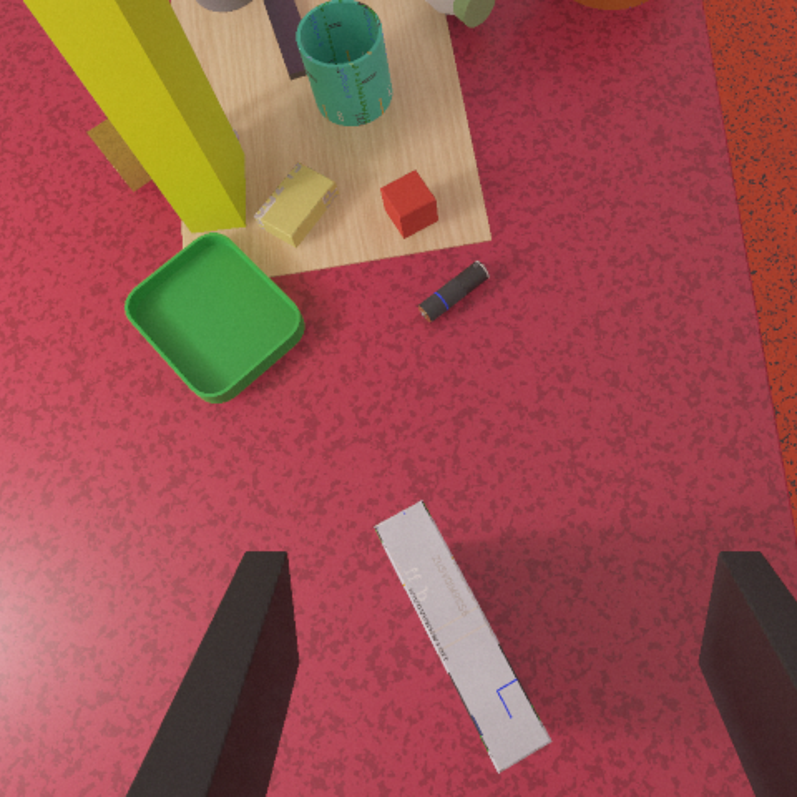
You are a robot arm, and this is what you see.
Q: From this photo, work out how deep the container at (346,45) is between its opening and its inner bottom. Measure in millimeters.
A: 53 mm
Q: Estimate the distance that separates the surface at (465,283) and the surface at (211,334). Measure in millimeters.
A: 171 mm
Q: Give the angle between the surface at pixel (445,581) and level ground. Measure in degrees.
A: 0 deg
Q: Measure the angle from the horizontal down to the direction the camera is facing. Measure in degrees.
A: 70 deg
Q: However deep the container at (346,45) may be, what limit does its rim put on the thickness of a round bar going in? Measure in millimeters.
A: 53 mm
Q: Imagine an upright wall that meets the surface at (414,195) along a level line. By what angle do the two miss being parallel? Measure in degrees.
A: 90 deg
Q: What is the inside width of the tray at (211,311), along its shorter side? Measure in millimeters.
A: 80 mm
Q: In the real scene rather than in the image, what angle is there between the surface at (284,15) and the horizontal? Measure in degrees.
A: 0 deg
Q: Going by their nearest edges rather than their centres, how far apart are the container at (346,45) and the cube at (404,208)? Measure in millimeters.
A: 71 mm
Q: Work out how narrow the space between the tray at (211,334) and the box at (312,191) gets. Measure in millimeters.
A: 22 mm
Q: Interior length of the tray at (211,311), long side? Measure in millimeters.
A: 97 mm
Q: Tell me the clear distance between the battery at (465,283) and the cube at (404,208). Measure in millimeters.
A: 43 mm
